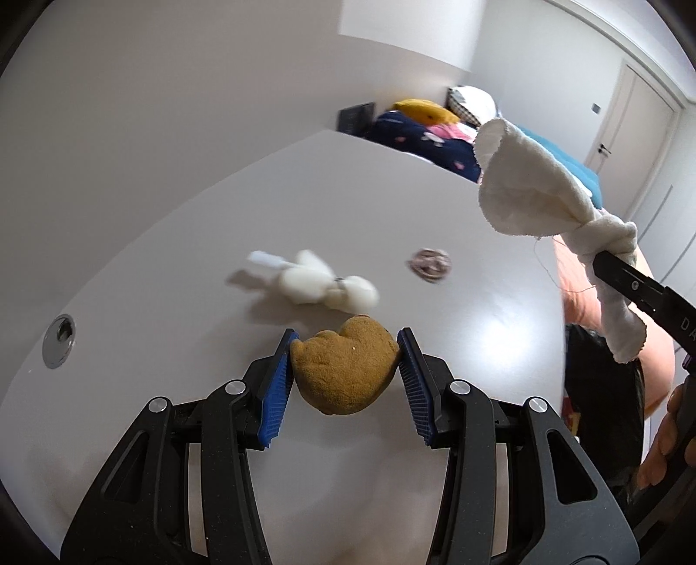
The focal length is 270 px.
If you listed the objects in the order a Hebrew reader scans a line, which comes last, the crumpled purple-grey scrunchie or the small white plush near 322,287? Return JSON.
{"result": "the small white plush"}

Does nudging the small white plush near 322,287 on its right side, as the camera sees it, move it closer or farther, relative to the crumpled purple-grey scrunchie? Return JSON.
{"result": "farther"}

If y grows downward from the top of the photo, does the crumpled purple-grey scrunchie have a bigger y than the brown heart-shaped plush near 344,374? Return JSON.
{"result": "no"}

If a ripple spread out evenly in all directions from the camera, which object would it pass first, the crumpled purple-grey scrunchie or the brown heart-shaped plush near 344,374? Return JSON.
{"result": "the brown heart-shaped plush"}

